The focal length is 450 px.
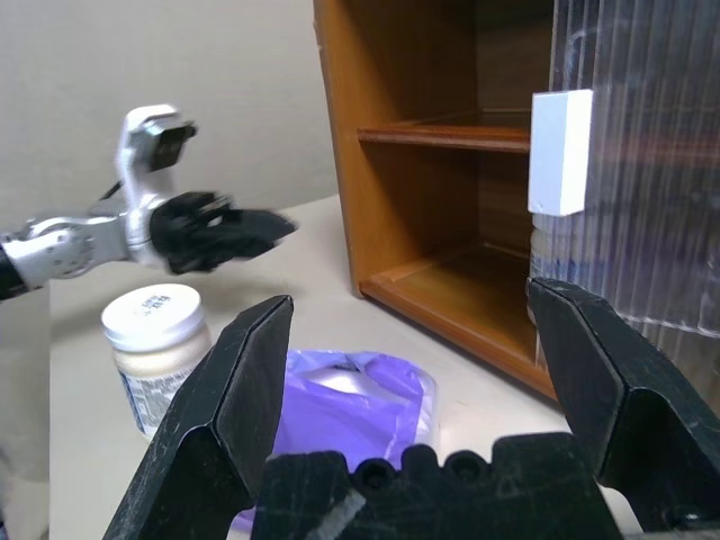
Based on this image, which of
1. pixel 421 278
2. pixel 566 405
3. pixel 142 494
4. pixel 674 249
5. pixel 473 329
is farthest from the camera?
pixel 421 278

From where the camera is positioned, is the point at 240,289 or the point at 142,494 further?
the point at 240,289

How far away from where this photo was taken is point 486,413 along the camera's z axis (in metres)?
0.272

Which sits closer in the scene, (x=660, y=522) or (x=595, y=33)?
(x=660, y=522)

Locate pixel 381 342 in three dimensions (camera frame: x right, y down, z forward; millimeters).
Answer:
(22, 58, 356)

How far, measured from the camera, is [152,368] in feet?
0.775

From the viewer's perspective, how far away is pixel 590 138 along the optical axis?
206mm

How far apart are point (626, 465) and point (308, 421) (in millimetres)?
146

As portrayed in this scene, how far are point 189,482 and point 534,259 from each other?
0.775 ft

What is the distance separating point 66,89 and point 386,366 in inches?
34.33

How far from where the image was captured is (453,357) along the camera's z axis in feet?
1.087

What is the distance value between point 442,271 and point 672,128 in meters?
0.264

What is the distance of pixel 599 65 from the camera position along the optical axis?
0.203 metres

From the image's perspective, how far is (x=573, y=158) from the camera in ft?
0.670

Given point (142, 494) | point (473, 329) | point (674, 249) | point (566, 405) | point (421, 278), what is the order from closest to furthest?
point (142, 494)
point (566, 405)
point (674, 249)
point (473, 329)
point (421, 278)

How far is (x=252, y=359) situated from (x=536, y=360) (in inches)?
9.30

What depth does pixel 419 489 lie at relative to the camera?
59mm

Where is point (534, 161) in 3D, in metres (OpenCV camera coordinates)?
(0.086, -0.052, 0.211)

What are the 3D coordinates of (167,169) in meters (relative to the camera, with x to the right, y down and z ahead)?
(-0.150, -0.081, 0.353)

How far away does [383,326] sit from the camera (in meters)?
0.381

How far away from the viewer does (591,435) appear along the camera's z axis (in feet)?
0.249

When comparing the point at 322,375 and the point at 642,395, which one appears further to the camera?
the point at 322,375

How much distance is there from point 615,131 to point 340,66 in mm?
226
